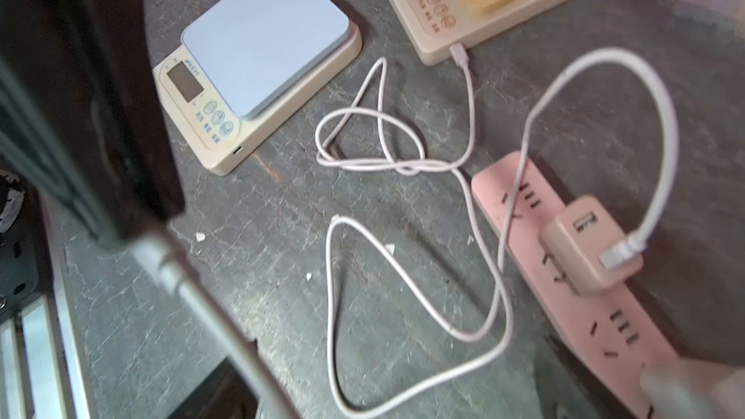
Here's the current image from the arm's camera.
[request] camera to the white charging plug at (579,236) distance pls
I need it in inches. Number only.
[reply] 7.2
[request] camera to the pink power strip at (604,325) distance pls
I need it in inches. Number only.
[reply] 8.0
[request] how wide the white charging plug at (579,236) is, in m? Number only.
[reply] 0.038
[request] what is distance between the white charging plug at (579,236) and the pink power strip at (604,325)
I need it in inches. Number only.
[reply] 2.4
